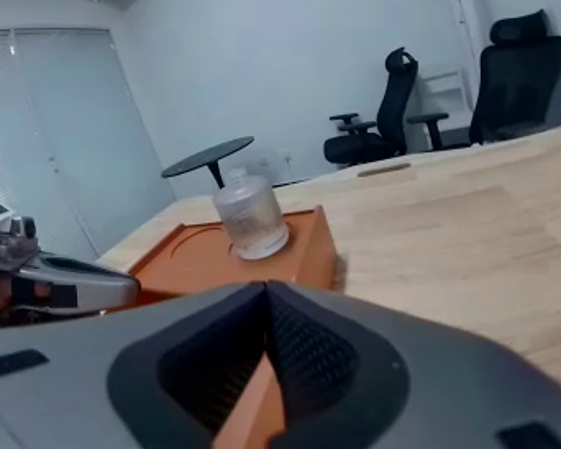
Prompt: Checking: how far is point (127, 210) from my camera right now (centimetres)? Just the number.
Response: 218.2

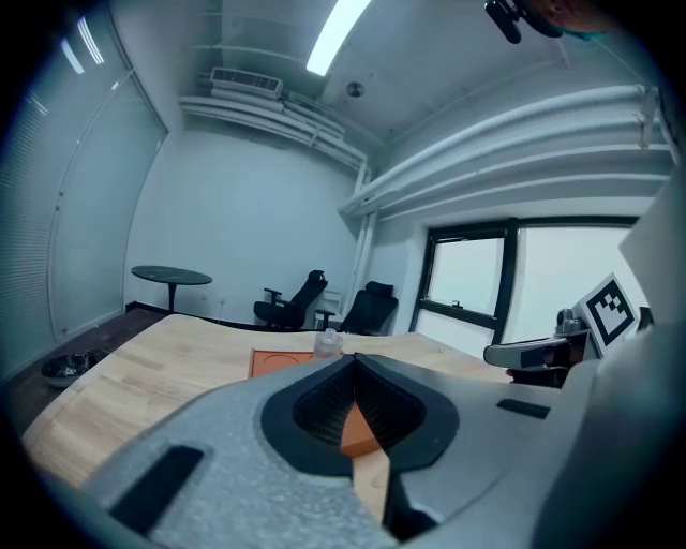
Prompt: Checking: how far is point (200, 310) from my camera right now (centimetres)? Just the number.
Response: 166.0

